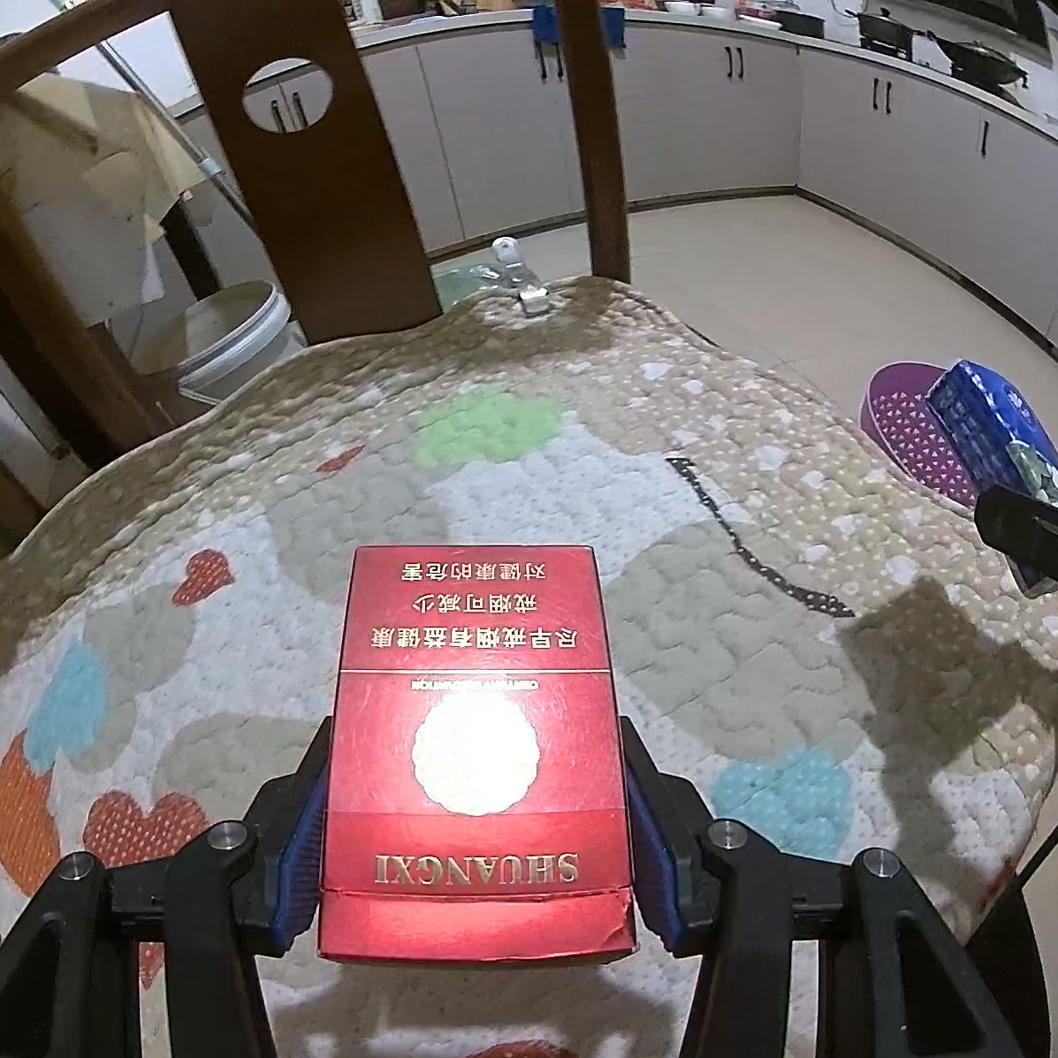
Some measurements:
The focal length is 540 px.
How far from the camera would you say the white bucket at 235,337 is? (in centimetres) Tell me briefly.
The range from the camera to the white bucket at 235,337 is 69.7 centimetres.
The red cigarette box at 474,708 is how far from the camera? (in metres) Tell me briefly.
In this image, the depth of the red cigarette box at 474,708 is roughly 0.097 metres.
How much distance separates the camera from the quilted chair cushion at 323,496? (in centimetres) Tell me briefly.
In camera coordinates, the quilted chair cushion at 323,496 has a depth of 30.3 centimetres.
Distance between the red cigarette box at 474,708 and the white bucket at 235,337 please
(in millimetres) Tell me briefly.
From the red cigarette box at 474,708 to the white bucket at 235,337 it is 807 millimetres.
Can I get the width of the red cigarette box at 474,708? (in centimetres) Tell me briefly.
To fit around the red cigarette box at 474,708, the fingers should spread 5.2 centimetres.
